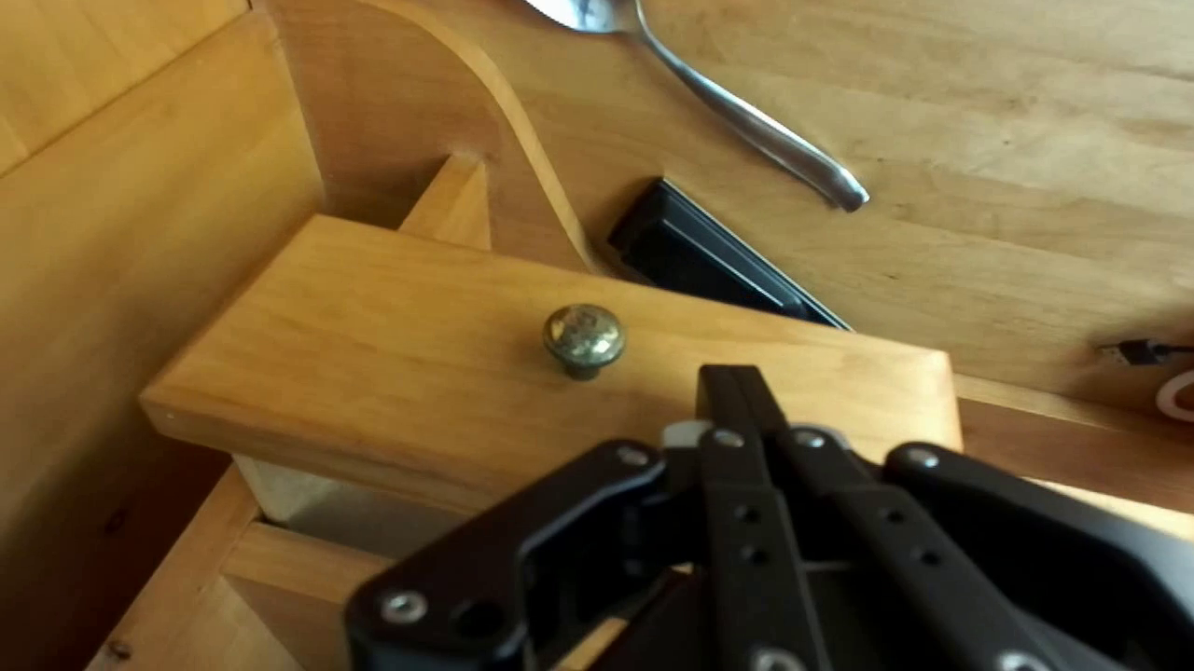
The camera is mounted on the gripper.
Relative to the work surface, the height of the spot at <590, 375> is 0.20 metres.
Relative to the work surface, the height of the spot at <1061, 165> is 0.00 metres.
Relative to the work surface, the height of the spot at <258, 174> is 0.06 metres.
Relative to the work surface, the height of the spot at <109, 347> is 0.17 metres.
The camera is 0.31 metres above the work surface.
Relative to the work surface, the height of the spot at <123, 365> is 0.17 metres.
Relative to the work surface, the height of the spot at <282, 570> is 0.24 metres.
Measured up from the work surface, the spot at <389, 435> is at 0.23 metres.
